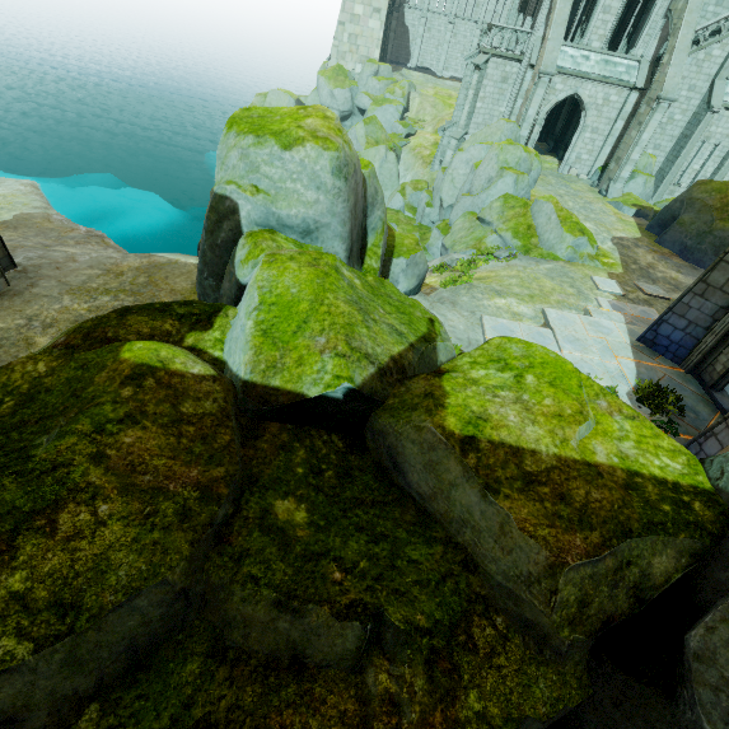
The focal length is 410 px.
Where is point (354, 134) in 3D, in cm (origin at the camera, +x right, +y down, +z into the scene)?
(-88, -1950, 3355)

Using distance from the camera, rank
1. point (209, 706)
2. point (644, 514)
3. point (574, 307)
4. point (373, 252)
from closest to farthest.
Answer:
point (209, 706)
point (644, 514)
point (373, 252)
point (574, 307)

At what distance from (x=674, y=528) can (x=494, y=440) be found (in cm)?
139

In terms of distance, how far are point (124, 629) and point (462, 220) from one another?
2326 centimetres

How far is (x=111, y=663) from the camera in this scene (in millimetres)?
2502

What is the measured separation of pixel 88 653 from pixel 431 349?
4124 mm

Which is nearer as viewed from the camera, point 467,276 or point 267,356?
point 267,356

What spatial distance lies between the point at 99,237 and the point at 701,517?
100ft

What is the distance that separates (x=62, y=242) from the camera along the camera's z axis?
76.2 ft

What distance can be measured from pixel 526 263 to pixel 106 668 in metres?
17.2

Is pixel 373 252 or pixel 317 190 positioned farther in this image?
pixel 373 252

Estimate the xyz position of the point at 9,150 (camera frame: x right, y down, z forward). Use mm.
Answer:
(-51569, -31150, 56802)

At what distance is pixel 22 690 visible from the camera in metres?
2.20

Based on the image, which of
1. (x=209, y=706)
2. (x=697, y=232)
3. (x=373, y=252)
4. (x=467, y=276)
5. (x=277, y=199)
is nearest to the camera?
(x=209, y=706)

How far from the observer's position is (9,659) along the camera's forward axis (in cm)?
217

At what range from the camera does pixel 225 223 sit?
6630 millimetres

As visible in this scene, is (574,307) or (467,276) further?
(467,276)

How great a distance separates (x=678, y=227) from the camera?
67.4 feet

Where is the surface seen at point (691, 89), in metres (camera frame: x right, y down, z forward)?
(21.67, -18.29, 26.72)

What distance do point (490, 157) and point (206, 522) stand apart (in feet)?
79.4

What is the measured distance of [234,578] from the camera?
112 inches

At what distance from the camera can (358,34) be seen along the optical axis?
43.8 meters

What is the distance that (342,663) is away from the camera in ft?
9.08
